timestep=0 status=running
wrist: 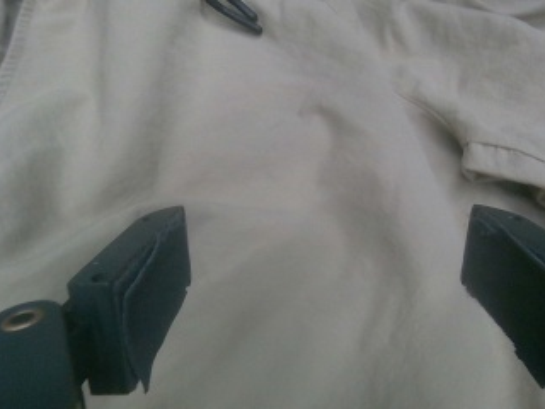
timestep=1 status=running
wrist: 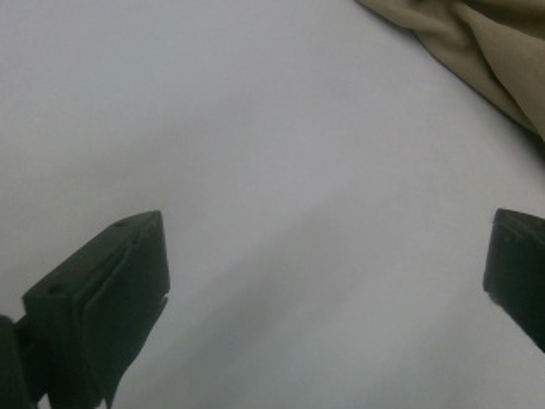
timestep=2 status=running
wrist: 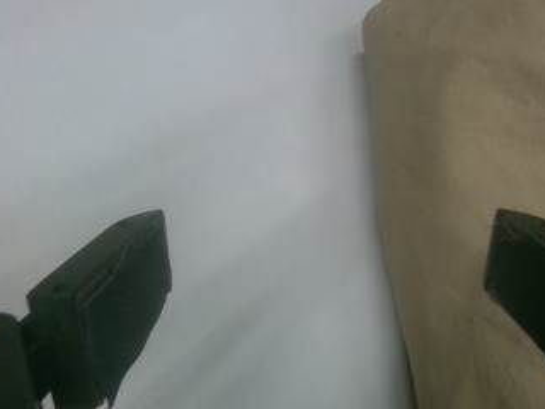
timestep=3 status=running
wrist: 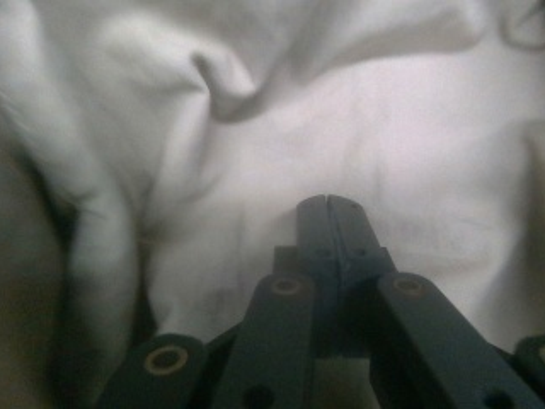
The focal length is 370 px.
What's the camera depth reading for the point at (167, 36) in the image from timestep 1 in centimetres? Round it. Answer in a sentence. Measured from the camera, the point at (167, 36) in the image from timestep 1 is 23 centimeters away.
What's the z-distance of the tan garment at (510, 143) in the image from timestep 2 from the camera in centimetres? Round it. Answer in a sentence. Relative to the camera, the tan garment at (510, 143) in the image from timestep 2 sits at a depth of 19 centimeters.
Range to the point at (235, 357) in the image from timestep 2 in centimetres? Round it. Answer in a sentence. The depth of the point at (235, 357) in the image from timestep 2 is 15 centimeters.
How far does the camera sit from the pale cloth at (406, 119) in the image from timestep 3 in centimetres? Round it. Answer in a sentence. In camera coordinates, the pale cloth at (406, 119) in the image from timestep 3 has a depth of 13 centimeters.
